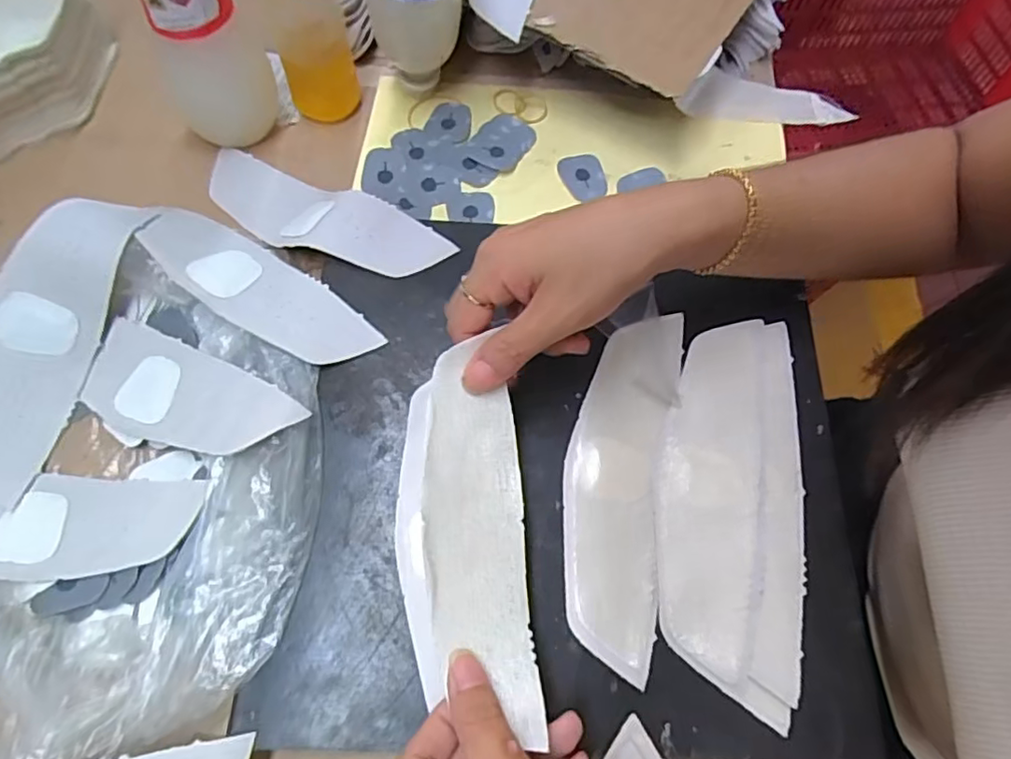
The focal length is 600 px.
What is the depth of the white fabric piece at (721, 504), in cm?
32.0
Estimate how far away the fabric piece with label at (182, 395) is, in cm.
33.6
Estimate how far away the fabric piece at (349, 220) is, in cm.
40.0
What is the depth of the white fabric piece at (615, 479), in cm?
32.7
